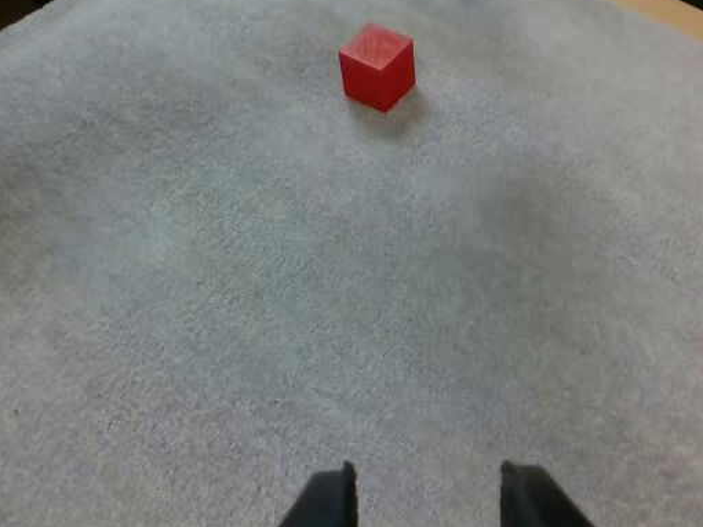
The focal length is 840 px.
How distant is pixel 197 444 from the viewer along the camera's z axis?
466mm

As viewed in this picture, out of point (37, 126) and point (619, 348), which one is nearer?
point (619, 348)

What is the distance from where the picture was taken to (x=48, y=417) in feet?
1.596

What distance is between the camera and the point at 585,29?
0.652 meters

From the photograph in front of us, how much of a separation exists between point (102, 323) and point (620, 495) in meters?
0.318

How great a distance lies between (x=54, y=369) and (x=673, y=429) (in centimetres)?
35.4

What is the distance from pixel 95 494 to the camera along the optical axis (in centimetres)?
45.4

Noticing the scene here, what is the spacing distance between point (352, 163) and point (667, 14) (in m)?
0.283

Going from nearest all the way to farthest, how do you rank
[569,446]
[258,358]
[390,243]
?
[569,446], [258,358], [390,243]

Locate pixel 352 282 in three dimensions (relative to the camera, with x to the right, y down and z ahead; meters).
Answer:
(0.000, 0.012, 0.524)

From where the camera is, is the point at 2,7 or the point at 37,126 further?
the point at 2,7

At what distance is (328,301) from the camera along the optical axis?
51.7 cm

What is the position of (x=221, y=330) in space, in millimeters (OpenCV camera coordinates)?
(-79, 41, 511)

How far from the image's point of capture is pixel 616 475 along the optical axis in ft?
1.405

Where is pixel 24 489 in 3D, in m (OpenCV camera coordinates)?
(-0.176, 0.122, 0.460)

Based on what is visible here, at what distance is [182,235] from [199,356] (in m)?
0.098

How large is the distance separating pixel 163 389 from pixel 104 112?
10.04 inches

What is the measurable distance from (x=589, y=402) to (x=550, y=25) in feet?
1.092

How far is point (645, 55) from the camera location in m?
0.627

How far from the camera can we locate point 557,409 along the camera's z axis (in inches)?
17.91

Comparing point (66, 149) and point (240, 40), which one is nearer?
point (66, 149)

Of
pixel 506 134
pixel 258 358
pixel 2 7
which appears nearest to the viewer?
pixel 258 358

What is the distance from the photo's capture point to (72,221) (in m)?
0.580
